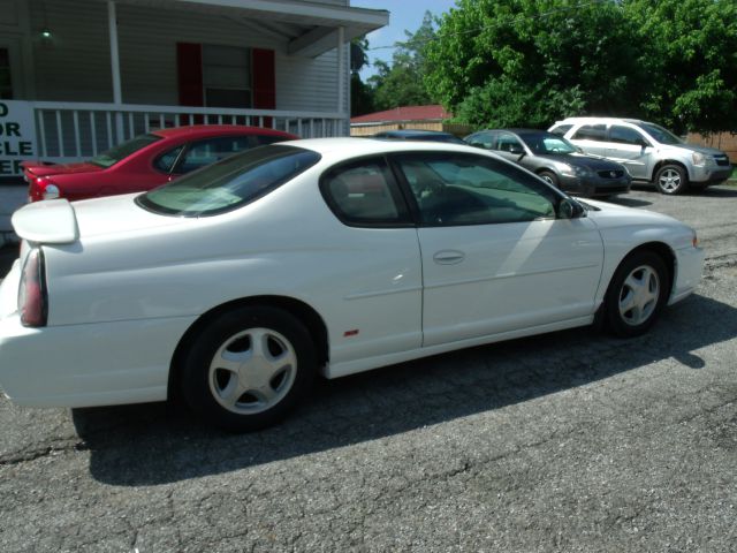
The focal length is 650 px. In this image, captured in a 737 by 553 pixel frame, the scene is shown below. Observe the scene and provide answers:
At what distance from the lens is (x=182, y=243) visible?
3.10 m

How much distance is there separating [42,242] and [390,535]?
2.01 metres

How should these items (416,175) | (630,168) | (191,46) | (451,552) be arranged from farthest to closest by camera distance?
(630,168), (191,46), (416,175), (451,552)

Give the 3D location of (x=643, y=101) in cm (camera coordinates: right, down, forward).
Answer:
(975, -619, 2298)

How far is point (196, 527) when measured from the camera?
8.55ft

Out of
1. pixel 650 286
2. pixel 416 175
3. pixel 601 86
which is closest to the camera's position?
pixel 416 175

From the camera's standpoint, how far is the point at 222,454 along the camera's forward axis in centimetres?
315

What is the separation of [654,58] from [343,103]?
15651mm

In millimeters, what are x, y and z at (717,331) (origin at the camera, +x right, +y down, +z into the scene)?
(2679, 419, 4965)

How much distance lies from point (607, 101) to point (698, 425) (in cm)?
2046

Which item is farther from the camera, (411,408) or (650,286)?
(650,286)

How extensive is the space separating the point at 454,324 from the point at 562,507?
132cm

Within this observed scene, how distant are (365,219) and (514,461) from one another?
1.47 metres

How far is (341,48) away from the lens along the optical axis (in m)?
10.7

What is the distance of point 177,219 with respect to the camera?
329 centimetres

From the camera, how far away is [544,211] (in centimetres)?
420

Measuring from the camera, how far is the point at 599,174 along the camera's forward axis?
1147 cm

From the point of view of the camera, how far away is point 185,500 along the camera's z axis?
2.78 meters

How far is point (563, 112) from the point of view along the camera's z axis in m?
21.6

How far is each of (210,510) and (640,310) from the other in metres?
3.39

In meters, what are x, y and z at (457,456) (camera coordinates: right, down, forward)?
(0.43, 0.87, 3.14)

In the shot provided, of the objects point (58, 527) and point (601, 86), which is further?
point (601, 86)

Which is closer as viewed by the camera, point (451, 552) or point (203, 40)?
point (451, 552)
